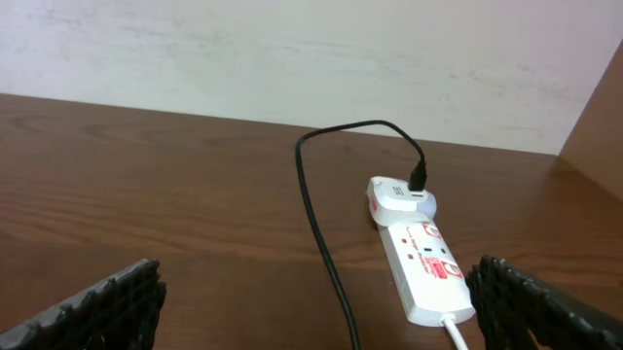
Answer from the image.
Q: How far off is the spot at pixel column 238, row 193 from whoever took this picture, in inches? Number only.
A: 16.0
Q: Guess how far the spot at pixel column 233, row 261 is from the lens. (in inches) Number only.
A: 12.3
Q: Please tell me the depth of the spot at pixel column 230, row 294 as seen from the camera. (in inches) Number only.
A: 11.0
